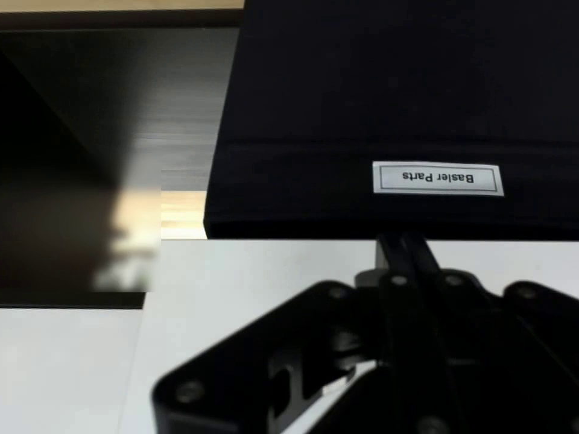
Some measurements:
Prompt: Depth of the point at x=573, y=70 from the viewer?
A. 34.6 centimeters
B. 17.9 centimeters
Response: A.

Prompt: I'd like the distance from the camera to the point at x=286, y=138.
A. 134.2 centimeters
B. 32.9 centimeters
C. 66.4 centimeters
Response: B.

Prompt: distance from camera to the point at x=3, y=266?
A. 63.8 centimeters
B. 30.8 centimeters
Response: A.

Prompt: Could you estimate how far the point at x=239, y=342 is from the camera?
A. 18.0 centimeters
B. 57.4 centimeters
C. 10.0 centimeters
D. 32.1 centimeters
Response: C.

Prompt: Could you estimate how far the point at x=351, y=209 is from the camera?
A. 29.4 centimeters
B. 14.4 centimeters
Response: A.

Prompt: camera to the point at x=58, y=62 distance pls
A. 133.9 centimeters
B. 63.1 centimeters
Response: B.

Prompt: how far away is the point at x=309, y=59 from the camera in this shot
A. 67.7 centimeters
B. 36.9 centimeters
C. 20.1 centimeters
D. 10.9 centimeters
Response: B.

